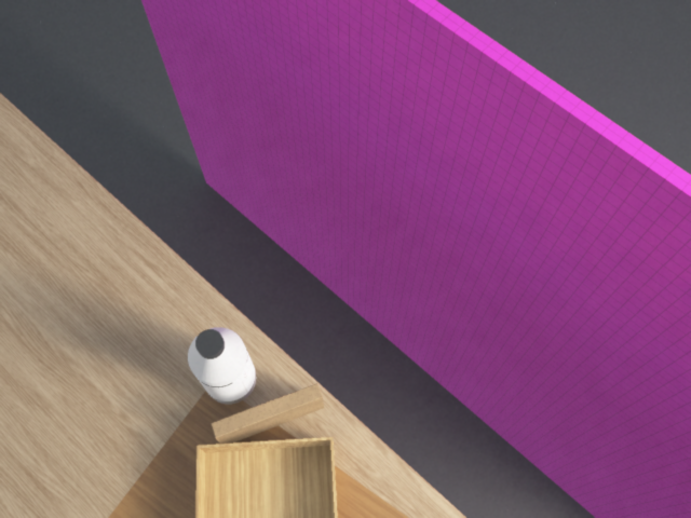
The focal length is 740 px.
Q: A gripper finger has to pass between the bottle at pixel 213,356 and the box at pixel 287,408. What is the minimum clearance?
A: 2.7 cm
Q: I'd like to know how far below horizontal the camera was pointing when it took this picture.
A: 67 deg
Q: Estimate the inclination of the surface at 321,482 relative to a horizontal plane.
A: 0 deg
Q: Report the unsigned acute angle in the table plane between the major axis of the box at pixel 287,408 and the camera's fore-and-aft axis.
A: 69 deg
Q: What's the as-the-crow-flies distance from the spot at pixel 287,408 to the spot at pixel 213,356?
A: 12.3 cm
